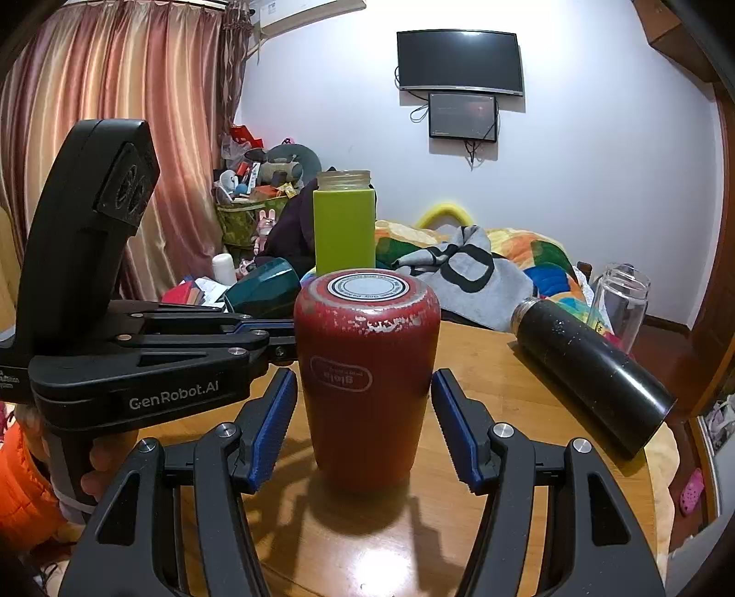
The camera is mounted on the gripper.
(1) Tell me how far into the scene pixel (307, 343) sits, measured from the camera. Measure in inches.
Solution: Depth: 4.0 in.
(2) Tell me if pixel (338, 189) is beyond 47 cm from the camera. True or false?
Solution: false
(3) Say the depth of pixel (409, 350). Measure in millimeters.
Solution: Its depth is about 96 mm.
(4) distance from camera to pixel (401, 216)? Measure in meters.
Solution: About 1.805 m.
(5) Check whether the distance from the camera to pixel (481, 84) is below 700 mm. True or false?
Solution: false
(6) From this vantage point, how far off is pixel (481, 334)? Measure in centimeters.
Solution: I'd say 32.6 cm.
